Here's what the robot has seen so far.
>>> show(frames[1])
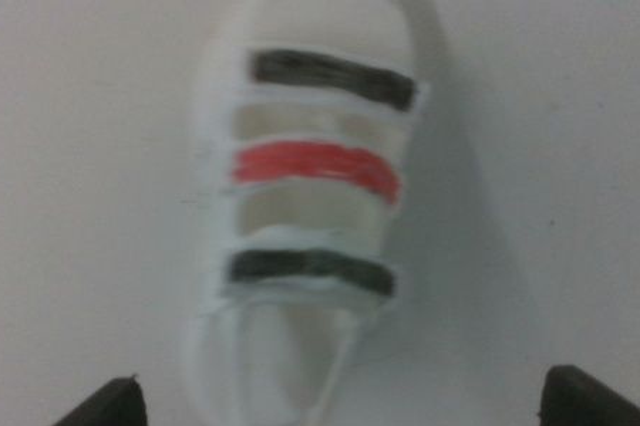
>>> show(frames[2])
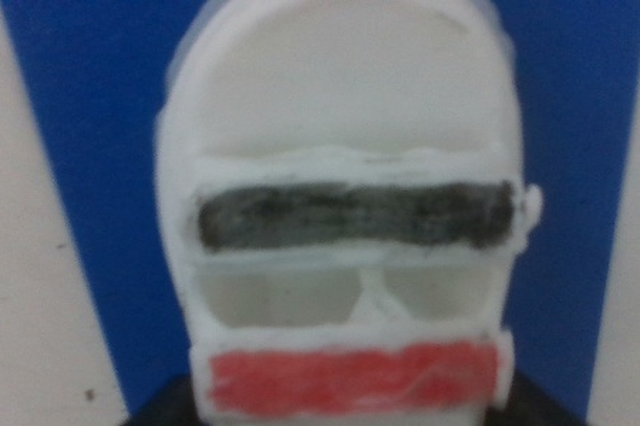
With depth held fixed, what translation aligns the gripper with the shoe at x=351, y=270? Right by 0.0 cm; up by 3.5 cm
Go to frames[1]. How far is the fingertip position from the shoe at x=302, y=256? 4.5 cm
